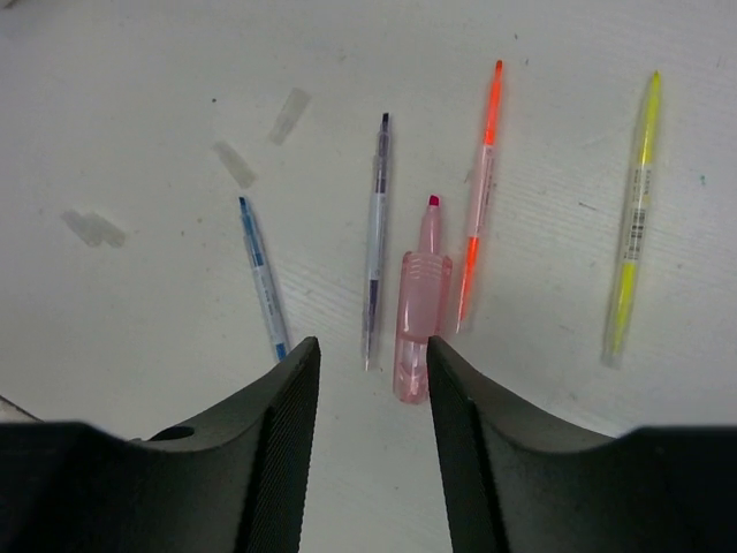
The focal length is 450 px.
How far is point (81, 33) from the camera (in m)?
0.31
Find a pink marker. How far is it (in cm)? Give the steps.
Position in the image: (426, 270)
Edge pixels: (410, 403), (435, 196)
Span in the image = sqrt((435 - 410)**2 + (403 - 196)**2) = 209 px
Real span ~ 11.4 cm
Distance from the camera = focal length * real span / span in the image = 450 * 11.4 / 209 = 24.5 cm
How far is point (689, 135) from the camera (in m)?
0.22
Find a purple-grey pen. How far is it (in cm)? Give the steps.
Position in the image: (377, 218)
Edge pixels: (368, 369), (384, 114)
Span in the image = sqrt((384 - 368)**2 + (369 - 114)**2) = 256 px
Real span ~ 14.5 cm
Distance from the camera = focal length * real span / span in the image = 450 * 14.5 / 256 = 25.5 cm
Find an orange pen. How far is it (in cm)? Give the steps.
Position in the image: (485, 164)
Edge pixels: (458, 331), (502, 65)
Span in the image = sqrt((502 - 458)**2 + (331 - 65)**2) = 270 px
Real span ~ 14.3 cm
Distance from the camera = focal length * real span / span in the image = 450 * 14.3 / 270 = 23.8 cm
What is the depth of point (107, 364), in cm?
31.5
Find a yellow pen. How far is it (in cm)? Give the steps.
Position in the image: (640, 173)
Edge pixels: (613, 365), (656, 71)
Span in the image = sqrt((656 - 613)**2 + (365 - 71)**2) = 297 px
Real span ~ 14.6 cm
Distance from the camera = focal length * real span / span in the image = 450 * 14.6 / 297 = 22.1 cm
